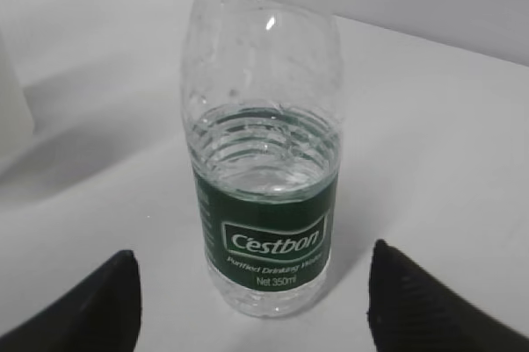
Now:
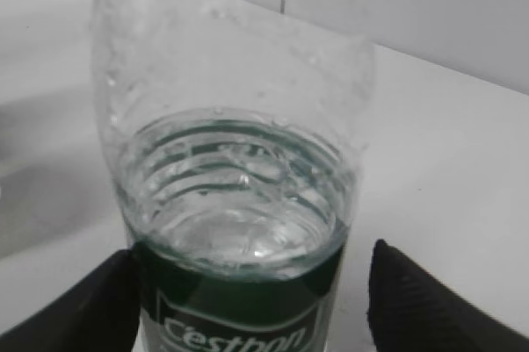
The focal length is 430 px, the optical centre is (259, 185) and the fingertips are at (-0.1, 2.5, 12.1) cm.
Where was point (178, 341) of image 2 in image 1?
[243, 248]
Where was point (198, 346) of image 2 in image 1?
[255, 250]
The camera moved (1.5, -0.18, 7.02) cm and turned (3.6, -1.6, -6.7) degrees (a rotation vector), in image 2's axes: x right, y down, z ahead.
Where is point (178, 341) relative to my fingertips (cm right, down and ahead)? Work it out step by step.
In image 1: (243, 248)
Lens distortion: small
Without the rotation = (243, 248) rotated by (-3.6, 1.6, 6.7) degrees = (246, 274)
Parallax in x = 246 − 178 = 68 px
Pixels from centre = 246 − 259 = -13 px
Depth = (focal length × move right − pixels from centre × move ahead) ÷ parallax = (430 × 1.5 − (-13) × 7.02) ÷ 68 = (645 − (-91.26)) ÷ 68 = 736.26 ÷ 68 = 10.8 cm
Right of the camera = (x − centre x) × depth ÷ focal length = (178 − 259) × 10.8 ÷ 430 = -2.0 cm
Down from the camera = (y − centre y) × depth ÷ focal length = (341 − 185) × 10.8 ÷ 430 = 3.9 cm
Offset = (right, down, depth) − fingertips = (-2.0, 3.9, 10.8) − (-0.1, 2.5, 12.1) = (-1.9, 1.4, -1.3) cm
Would closing now pinch that exact spot? yes
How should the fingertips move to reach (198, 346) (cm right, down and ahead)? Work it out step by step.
In image 1: (255, 250)
Lens distortion: small
Without the rotation = (255, 250) rotated by (-3.6, 1.6, 6.7) degrees = (258, 278)
Parallax in y = 278 − 346 = -68 px
Pixels from centre = 278 − 185 = 93 px
Depth = (focal length × move down − pixels from centre × move ahead) ÷ parallax = (430 × (-0.18) − 93 × 7.02) ÷ (-68) = (-77.4 − 652.86) ÷ (-68) = -730.26 ÷ (-68) = 10.7 cm
Right of the camera = (x − centre x) × depth ÷ focal length = (198 − 259) × 10.7 ÷ 430 = -1.5 cm
Down from the camera = (y − centre y) × depth ÷ focal length = (346 − 185) × 10.7 ÷ 430 = 4.0 cm
Offset = (right, down, depth) − fingertips = (-1.5, 4.0, 10.7) − (-0.1, 2.5, 12.1) = (-1.4, 1.5, -1.4) cm
Would closing now pinch that exact spot? yes
